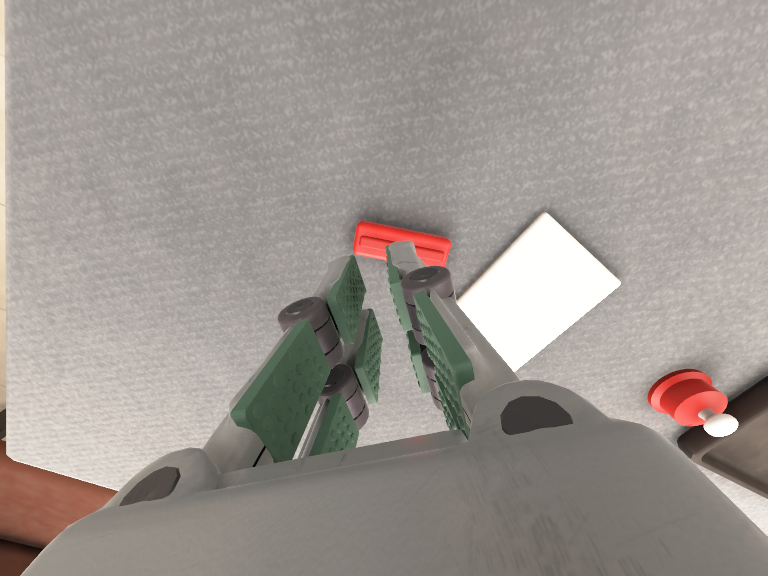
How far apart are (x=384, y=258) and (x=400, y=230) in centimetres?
2.3

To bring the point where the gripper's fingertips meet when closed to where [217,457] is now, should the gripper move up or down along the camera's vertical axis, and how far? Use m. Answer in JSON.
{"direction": "down", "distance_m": 0.021}

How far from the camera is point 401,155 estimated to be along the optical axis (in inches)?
7.33

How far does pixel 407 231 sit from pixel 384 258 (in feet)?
0.081

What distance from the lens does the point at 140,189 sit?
0.197 metres

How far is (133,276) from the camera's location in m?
0.224

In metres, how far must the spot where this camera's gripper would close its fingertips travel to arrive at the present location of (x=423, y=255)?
0.081

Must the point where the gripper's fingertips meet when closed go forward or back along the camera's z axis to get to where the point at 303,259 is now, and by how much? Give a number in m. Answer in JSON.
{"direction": "forward", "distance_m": 0.088}

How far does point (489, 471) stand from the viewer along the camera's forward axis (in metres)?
0.030

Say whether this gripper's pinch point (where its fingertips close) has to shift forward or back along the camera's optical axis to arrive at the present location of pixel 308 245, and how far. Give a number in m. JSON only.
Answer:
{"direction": "forward", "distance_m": 0.083}

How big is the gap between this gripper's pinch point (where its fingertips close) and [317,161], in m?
0.121

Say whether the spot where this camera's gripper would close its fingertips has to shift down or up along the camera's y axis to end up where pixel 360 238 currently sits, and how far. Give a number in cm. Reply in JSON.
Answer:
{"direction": "up", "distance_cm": 4.5}

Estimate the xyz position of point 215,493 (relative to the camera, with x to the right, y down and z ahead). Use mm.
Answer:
(-22, 27, 38)

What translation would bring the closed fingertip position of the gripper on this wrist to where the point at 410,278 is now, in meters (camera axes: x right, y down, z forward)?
(0.008, -0.014, -0.042)

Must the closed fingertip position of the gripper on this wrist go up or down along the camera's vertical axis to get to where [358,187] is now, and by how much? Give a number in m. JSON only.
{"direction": "up", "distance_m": 0.080}

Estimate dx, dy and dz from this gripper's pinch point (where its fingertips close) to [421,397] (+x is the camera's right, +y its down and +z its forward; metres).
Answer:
(0.037, 0.095, 0.145)

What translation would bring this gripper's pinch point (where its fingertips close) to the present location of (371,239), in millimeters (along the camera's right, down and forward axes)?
(-8, -44, 64)

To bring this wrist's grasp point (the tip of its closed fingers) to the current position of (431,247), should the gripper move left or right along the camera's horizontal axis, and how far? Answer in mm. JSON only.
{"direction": "right", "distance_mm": 33}

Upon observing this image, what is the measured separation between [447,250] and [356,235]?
64 mm

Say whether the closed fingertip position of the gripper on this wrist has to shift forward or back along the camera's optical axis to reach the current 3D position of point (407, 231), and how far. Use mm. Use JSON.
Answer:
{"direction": "forward", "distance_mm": 68}
